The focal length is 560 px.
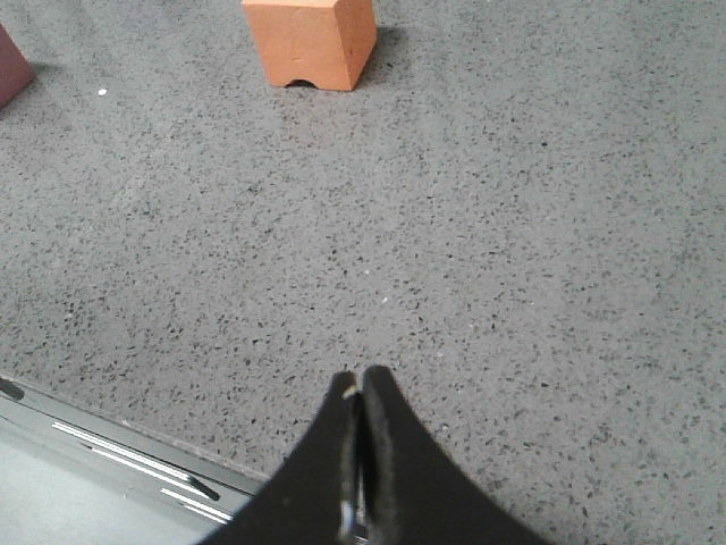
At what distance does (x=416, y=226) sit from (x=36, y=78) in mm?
340

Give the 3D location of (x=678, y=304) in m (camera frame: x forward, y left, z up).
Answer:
(0.246, -0.139, -0.020)

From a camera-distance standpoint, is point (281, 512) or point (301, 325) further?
point (301, 325)

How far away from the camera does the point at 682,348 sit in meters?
0.234

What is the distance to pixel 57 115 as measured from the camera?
40.7 cm

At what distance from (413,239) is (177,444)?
148 millimetres

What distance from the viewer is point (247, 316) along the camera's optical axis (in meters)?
0.277

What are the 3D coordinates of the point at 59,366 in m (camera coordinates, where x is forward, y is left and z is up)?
(0.276, 0.147, -0.052)

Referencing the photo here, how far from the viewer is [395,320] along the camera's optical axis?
0.861ft

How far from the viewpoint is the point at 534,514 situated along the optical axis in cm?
20.5

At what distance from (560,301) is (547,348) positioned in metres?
0.025

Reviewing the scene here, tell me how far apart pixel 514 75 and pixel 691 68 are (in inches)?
3.99

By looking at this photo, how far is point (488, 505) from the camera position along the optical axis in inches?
2.67

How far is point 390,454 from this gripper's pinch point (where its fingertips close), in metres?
0.036

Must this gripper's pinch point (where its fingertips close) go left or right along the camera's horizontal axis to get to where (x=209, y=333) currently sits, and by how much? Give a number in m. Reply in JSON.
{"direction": "left", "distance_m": 0.076}

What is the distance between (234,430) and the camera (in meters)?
0.242

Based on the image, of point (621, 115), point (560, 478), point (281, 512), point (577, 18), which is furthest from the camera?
point (577, 18)

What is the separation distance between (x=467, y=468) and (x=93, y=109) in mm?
352

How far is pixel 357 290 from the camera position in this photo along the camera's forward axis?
0.276m

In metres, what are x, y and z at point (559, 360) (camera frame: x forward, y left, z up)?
(0.239, -0.085, -0.043)

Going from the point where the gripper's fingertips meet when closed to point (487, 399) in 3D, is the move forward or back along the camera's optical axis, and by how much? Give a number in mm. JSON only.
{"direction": "forward", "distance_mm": 117}

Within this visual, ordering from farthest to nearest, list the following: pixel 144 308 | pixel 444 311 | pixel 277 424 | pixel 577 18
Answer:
pixel 577 18
pixel 144 308
pixel 444 311
pixel 277 424

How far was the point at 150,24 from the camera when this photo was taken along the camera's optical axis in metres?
0.465

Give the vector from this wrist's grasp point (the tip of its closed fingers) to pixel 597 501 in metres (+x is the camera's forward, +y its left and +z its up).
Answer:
(0.088, -0.083, -0.056)

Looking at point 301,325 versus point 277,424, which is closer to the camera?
point 277,424

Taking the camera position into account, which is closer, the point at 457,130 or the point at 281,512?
the point at 281,512

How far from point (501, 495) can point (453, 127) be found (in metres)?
0.209
